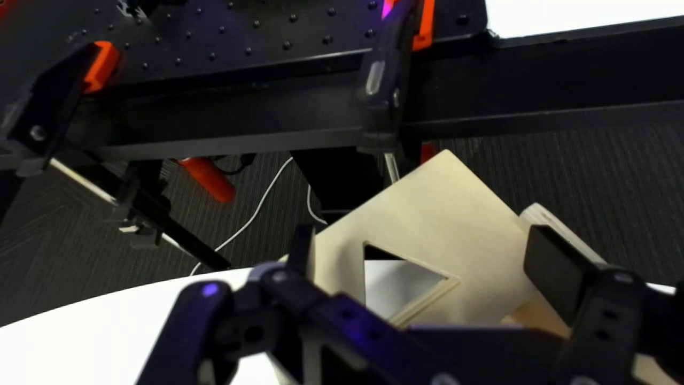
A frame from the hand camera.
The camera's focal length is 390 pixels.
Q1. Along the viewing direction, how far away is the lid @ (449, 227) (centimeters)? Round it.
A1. 18 centimeters

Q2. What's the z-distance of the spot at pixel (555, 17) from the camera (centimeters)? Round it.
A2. 20 centimeters

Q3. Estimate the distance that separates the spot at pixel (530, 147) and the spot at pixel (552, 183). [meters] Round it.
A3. 0.13 meters

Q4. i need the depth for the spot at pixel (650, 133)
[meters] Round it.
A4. 1.11 meters

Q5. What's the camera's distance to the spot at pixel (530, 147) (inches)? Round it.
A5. 46 inches

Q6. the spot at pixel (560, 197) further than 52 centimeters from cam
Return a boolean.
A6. true

